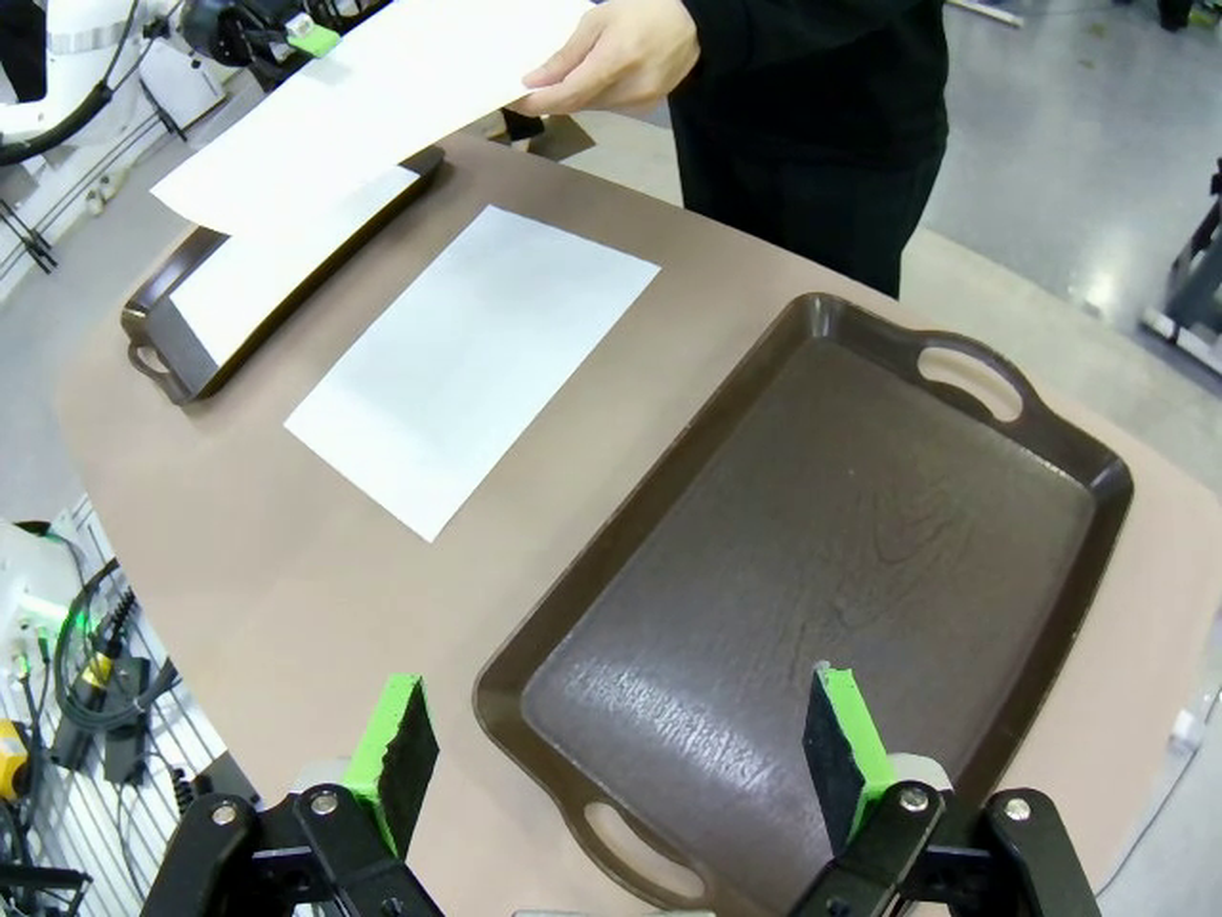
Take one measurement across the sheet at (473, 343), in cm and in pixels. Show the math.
True size ≈ 30.0 cm
Edges: (356, 484), (566, 234)
Apparent size = √((566 - 356)² + (484 - 234)²) = 326 px
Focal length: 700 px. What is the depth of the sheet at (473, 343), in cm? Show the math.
Distance from the camera = focal length × true size / apparent size = 700 × 30.0 / 326 = 64.4 cm
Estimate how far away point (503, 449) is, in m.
0.541
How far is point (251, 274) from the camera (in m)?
0.707
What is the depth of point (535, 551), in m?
0.492
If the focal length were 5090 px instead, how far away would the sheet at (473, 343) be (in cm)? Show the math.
Distance from the camera = focal length × true size / apparent size = 5090 × 30.0 / 326 = 468.4 cm
